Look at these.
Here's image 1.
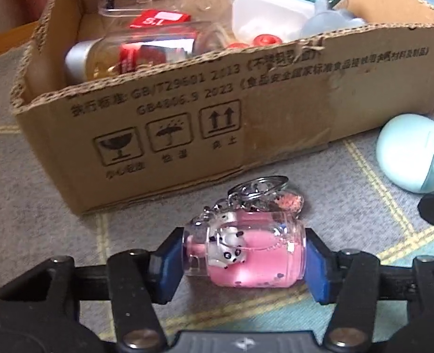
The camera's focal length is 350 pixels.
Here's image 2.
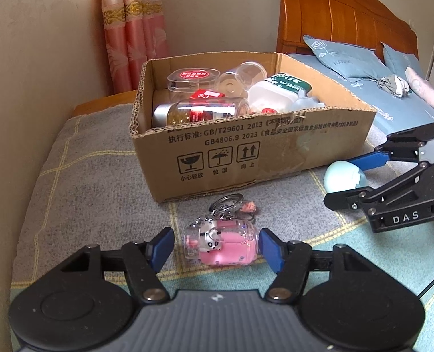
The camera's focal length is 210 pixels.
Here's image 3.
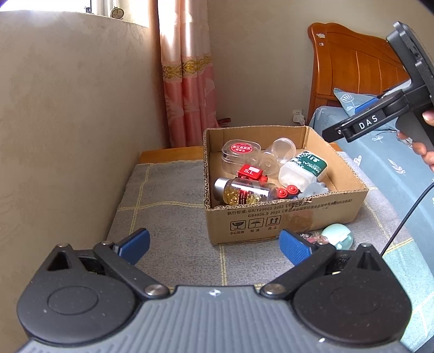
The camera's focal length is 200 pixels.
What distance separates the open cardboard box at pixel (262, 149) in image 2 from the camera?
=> 177 mm
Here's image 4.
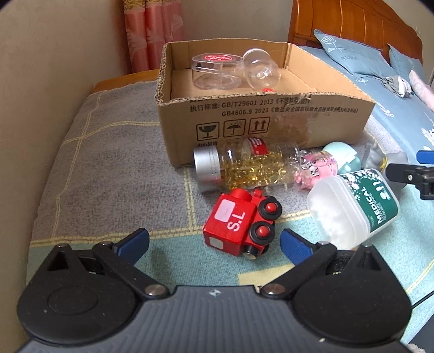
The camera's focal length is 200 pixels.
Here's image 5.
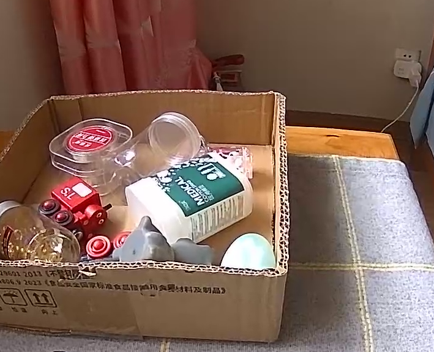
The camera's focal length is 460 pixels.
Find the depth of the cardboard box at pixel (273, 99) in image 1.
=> 160 mm
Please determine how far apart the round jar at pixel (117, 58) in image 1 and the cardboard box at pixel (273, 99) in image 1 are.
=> 86 mm
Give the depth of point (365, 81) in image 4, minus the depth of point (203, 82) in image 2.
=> 458 mm
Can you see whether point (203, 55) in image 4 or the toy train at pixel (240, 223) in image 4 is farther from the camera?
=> point (203, 55) in image 4
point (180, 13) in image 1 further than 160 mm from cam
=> yes
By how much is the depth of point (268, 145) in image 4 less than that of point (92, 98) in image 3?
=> 97 mm
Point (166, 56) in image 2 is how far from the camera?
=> 910 mm
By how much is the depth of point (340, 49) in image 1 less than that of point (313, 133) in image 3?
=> 270 mm
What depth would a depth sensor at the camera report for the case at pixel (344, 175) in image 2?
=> 191 mm
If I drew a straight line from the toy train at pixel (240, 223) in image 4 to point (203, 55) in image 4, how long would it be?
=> 271 mm
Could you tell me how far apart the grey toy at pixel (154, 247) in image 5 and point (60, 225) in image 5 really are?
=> 108 mm
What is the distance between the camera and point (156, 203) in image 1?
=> 186 mm
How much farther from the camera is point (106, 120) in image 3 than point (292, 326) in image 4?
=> 287 mm
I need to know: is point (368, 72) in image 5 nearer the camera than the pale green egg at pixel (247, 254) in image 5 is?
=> no
